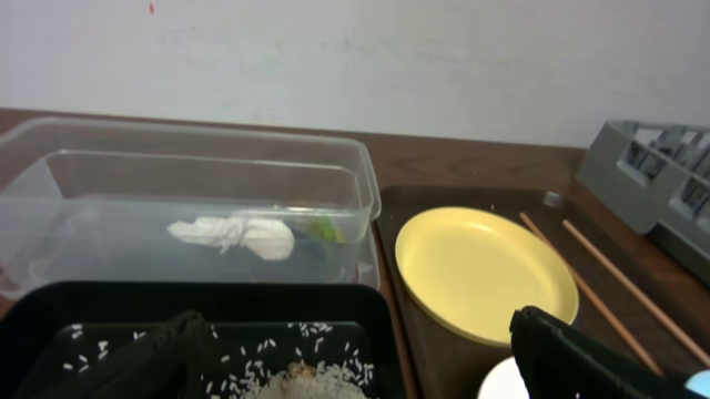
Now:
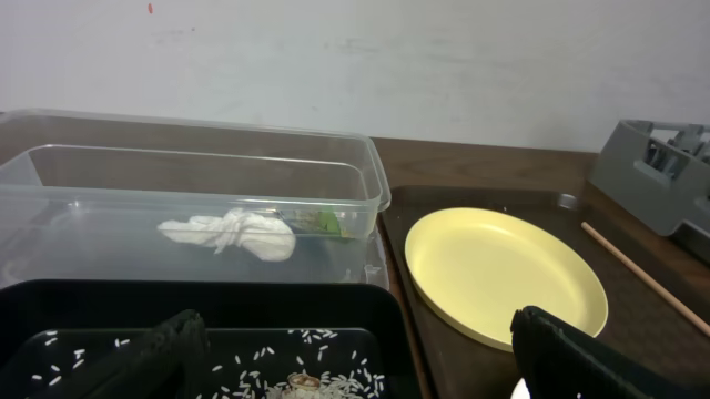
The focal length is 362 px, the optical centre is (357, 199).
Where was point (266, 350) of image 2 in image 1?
[269, 342]
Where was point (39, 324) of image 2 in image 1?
[66, 319]
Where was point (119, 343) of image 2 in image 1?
[137, 335]
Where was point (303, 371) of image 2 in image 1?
[301, 361]
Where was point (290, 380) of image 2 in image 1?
[289, 369]
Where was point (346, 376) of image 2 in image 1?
[340, 365]
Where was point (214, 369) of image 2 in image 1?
[222, 359]
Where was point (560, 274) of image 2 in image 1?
[539, 271]
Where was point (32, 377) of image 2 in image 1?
[63, 366]
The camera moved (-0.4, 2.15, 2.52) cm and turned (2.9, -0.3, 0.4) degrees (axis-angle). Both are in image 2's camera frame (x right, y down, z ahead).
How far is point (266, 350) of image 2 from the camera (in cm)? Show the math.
In image 1: (269, 342)
Lens distortion: small
Without the rotation = (269, 342) rotated by (-2.9, 0.3, -0.4) degrees = (270, 364)
Parallax in y = 364 − 350 = 14 px
Pixels from centre = 364 − 199 = 165 px
Depth = (focal length × move down − pixels from centre × move ahead) / parallax = (362 × 2.15 − 165 × 2.52) / 14 = (778.3 − 415.8) / 14 = 362.5 / 14 = 25.9 cm
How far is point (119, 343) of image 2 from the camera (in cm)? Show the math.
In image 1: (137, 335)
Lens distortion: small
Without the rotation = (137, 335) rotated by (-2.9, 0.3, -0.4) degrees = (136, 357)
Parallax in x = 136 − 119 = 17 px
Pixels from centre = 136 − 357 = -221 px
Depth = (focal length × move right − pixels from centre × move ahead) / parallax = (362 × (-0.4) − (-221) × 2.52) / 17 = (-144.8 − (-556.92)) / 17 = 412.12 / 17 = 24.2 cm
